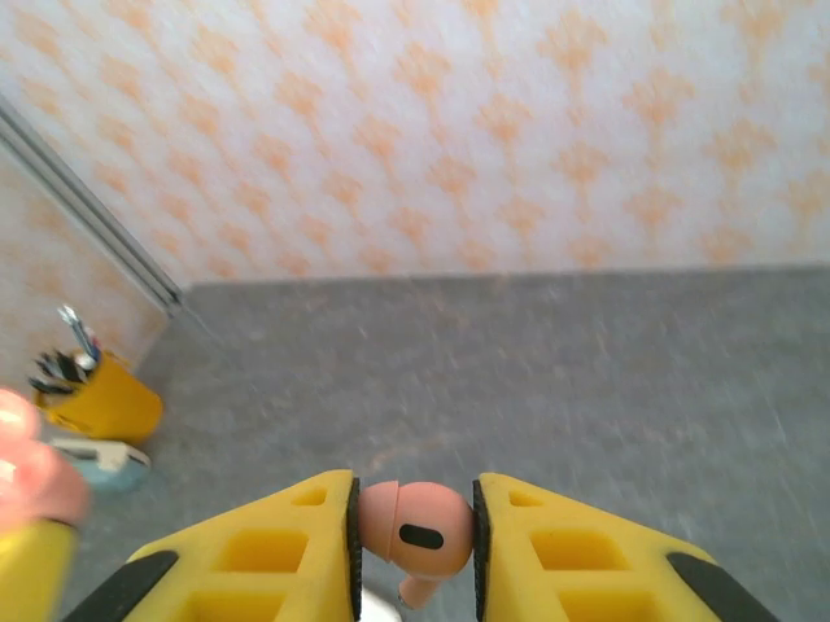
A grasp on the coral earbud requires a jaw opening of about 0.017 m.
